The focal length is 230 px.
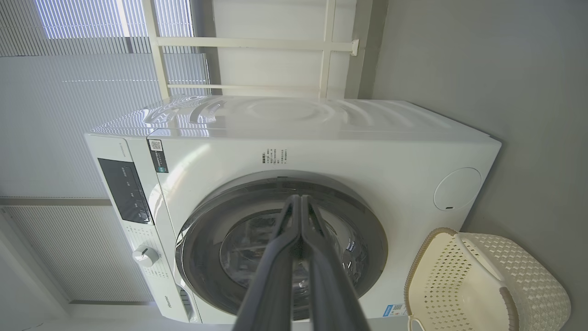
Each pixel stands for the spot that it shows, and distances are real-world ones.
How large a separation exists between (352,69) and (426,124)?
0.684m

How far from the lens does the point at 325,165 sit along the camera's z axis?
0.421 m

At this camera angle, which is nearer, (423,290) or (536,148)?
(536,148)

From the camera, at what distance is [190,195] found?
1.430 feet

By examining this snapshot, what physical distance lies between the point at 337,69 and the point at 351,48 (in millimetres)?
121

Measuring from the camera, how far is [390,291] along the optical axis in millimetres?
611

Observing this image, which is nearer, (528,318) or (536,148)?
(528,318)

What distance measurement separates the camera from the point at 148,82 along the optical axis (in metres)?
1.084

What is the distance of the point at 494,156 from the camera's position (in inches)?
17.02

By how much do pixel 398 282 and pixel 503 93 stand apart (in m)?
0.507

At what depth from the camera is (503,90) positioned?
0.443m

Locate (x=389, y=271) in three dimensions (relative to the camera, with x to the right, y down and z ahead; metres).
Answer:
(0.242, 0.269, 0.569)

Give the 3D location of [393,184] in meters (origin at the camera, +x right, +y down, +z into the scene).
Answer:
(0.199, 0.037, 0.449)

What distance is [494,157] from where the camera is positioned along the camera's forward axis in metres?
0.433

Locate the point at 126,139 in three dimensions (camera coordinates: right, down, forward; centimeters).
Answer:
(-29.1, -4.5, 38.3)

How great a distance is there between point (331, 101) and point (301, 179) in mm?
379

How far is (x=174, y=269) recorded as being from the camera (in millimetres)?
527

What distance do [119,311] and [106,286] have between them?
0.260m

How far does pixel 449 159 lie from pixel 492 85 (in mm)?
206

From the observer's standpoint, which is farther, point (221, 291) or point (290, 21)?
point (290, 21)

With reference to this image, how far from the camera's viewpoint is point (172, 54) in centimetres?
101.7

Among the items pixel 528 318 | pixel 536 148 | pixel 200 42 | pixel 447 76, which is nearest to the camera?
pixel 528 318

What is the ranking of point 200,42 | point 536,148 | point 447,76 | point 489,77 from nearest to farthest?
point 536,148
point 489,77
point 447,76
point 200,42
